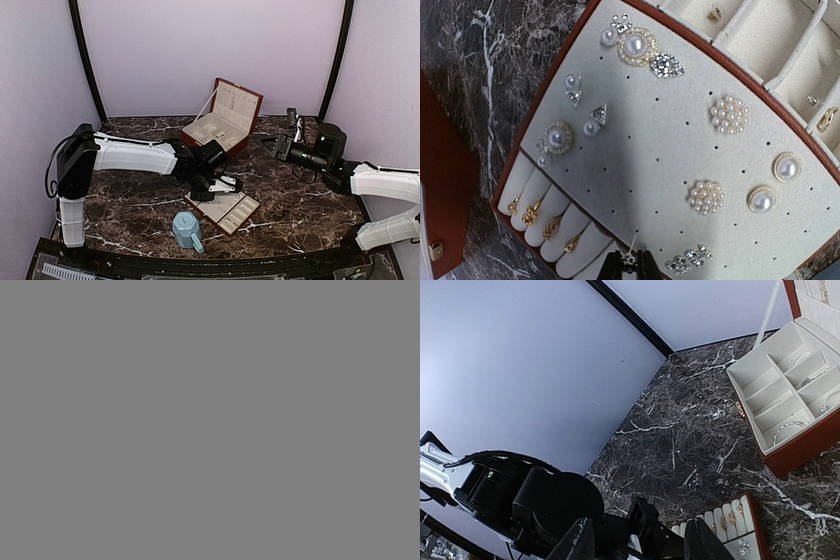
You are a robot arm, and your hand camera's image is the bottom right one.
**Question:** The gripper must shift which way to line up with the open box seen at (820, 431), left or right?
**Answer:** right

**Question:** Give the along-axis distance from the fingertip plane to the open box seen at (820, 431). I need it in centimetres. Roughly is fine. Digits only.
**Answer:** 15

